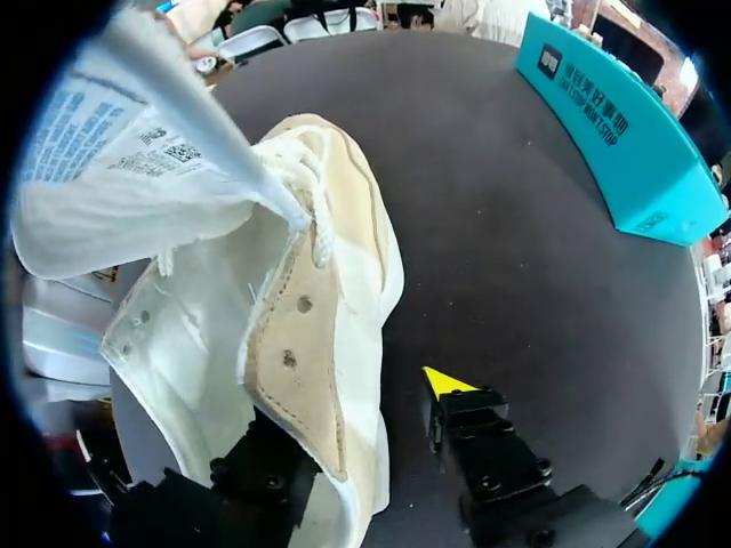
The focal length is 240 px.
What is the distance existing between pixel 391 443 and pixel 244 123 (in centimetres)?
38.6

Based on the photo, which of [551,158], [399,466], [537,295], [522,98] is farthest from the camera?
[522,98]

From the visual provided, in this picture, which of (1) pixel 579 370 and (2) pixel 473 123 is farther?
(2) pixel 473 123

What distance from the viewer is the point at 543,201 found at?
171mm

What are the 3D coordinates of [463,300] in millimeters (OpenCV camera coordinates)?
(54, 13, 152)

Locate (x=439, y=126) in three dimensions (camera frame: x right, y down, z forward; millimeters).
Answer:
(58, -156, 202)

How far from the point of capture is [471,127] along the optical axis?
0.659 feet

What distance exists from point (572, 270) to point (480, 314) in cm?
9.7

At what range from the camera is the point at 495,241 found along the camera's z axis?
0.534 ft

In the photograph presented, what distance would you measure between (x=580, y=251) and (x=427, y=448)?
19.8 centimetres

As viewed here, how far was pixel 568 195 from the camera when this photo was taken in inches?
6.77

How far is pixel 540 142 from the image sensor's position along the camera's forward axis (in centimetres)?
19.4

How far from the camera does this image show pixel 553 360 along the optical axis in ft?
0.441

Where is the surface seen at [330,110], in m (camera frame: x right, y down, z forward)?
(-0.059, -0.196, 0.222)

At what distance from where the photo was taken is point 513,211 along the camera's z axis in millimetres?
169

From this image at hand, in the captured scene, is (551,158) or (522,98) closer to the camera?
(551,158)

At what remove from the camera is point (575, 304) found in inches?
5.67

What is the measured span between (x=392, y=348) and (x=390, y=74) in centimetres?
34.5

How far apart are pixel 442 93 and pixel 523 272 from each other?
0.780 feet

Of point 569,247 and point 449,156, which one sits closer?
point 569,247

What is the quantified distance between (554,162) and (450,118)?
0.123 metres

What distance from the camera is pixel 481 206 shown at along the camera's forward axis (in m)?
0.172

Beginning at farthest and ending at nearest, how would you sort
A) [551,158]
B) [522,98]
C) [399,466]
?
[522,98] → [551,158] → [399,466]
